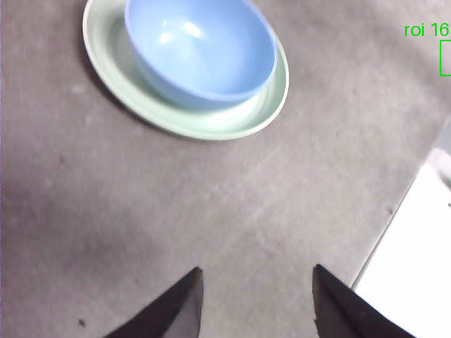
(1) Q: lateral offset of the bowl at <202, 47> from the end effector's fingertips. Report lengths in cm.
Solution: Left by 6.1 cm
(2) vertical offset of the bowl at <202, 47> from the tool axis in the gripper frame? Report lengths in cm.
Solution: Up by 7.9 cm
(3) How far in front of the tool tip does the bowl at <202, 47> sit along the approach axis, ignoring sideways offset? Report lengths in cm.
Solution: Approx. 30.5 cm
